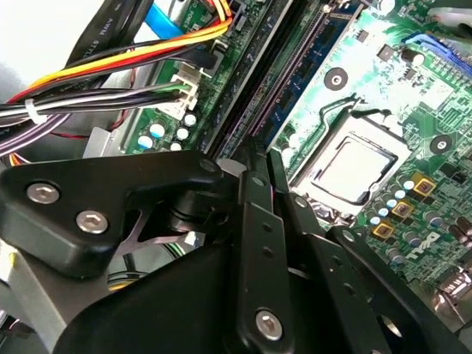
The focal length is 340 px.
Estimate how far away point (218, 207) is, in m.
0.116
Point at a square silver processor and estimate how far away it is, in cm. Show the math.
Location: (356, 159)
Edges: (319, 201), (383, 128)
Apparent size = sqrt((383 - 319)^2 + (201 - 128)^2) = 97 px
Physical size ≈ 5.4 cm
Depth = focal length * physical size / apparent size = 340 * 5.4 / 97 = 18.9 cm
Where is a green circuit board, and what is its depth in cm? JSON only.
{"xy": [436, 102], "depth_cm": 17.7}
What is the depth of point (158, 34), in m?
0.124
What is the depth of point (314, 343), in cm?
7.6
